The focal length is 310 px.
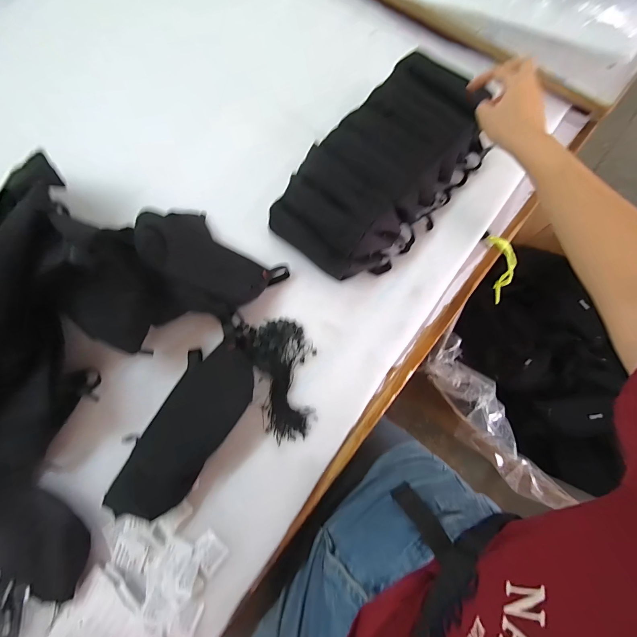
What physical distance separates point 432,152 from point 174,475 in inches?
22.84

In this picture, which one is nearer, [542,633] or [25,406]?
[542,633]

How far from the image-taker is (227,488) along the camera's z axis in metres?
0.411

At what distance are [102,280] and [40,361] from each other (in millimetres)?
143

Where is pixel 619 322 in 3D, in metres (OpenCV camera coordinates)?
(0.284, 0.004, 0.288)

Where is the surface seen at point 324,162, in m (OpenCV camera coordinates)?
(0.009, -0.237, 0.464)

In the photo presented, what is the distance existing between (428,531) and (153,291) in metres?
0.437

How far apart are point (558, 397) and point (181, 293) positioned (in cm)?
91.1

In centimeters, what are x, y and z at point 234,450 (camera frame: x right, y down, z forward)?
(-11.6, 18.2, 42.2)

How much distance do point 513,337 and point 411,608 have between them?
714 mm

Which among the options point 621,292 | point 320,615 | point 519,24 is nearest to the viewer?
point 621,292

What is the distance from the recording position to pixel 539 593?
20.1 cm

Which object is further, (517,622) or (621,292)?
(621,292)

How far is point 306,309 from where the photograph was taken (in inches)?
18.83

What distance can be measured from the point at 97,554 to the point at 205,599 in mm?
152

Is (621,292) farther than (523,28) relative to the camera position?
No

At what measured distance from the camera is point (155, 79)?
28.18 inches

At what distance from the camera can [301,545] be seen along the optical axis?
449mm

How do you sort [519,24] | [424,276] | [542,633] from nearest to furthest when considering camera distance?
1. [542,633]
2. [424,276]
3. [519,24]

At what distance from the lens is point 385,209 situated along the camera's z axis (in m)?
0.430

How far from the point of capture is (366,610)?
0.309 metres

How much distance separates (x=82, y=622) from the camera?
1.220 feet

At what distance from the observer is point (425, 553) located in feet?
1.067
